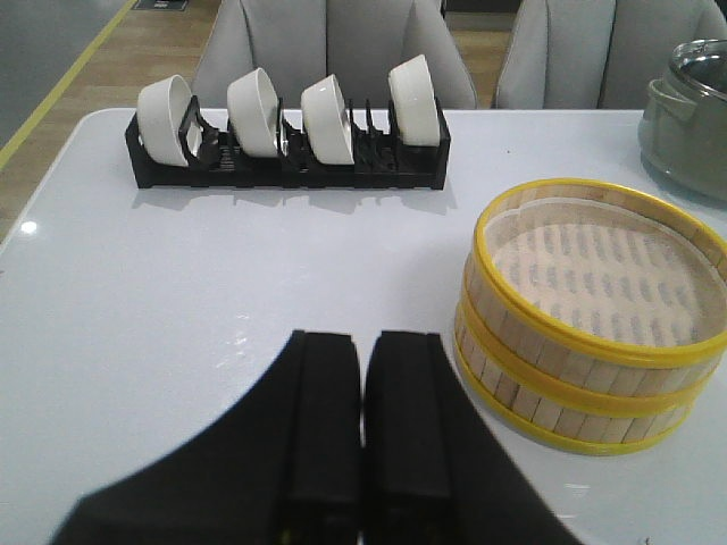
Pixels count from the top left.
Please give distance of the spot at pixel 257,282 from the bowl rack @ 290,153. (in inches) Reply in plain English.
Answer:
About 8.5 inches, straight-line.
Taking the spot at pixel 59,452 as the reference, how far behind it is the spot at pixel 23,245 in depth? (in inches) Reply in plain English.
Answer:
I'd say 7.3 inches.
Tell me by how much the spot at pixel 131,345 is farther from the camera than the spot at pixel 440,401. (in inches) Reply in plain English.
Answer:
Roughly 17.3 inches.
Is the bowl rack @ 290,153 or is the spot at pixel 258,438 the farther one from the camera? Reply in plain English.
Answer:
The bowl rack @ 290,153, by depth.
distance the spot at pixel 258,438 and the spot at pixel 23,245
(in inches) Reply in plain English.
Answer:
The distance is about 26.3 inches.
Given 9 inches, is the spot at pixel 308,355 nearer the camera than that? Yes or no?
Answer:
Yes.
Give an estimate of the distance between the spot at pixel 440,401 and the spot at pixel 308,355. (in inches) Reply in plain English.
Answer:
That's roughly 1.0 inches.
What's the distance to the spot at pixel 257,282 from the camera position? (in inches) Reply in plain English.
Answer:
About 23.8 inches.
